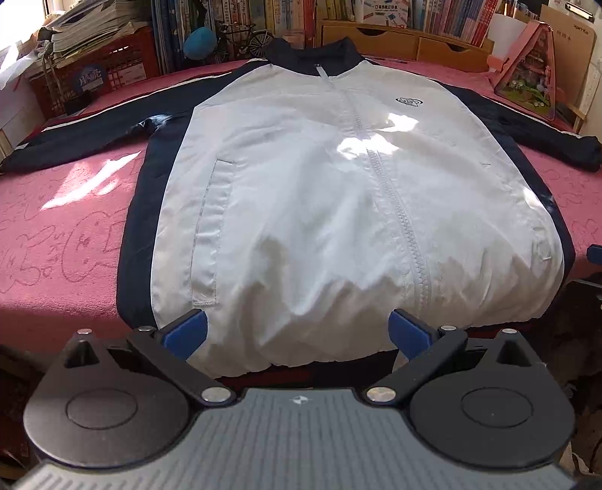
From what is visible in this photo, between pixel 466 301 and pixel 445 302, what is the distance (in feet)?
0.063

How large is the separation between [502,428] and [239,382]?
0.597 feet

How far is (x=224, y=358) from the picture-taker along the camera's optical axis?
16.9 cm

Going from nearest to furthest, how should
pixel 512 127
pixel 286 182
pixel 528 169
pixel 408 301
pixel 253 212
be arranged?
pixel 408 301
pixel 253 212
pixel 286 182
pixel 528 169
pixel 512 127

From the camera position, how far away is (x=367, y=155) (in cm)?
25.5

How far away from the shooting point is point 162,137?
0.285 meters

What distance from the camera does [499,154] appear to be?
273 millimetres

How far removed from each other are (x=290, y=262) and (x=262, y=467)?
0.450 feet

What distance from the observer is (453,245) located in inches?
7.14

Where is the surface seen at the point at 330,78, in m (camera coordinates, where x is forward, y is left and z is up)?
(0.413, -0.051, 0.279)

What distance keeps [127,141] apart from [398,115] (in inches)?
13.83

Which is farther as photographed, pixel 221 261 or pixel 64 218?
pixel 64 218

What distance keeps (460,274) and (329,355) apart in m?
0.107

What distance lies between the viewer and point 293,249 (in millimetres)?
177

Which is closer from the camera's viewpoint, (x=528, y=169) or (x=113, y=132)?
(x=528, y=169)

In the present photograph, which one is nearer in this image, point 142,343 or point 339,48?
point 142,343

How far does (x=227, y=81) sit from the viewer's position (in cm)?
39.6

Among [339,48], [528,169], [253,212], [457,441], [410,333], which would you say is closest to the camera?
[457,441]

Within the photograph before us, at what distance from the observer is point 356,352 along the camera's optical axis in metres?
0.179

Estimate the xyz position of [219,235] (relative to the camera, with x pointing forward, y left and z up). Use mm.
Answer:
(182, 54, 6)

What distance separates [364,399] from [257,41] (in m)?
0.682

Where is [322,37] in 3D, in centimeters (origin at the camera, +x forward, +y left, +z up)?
(51.1, -5.0, 46.6)

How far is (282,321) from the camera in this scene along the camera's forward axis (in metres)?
0.163
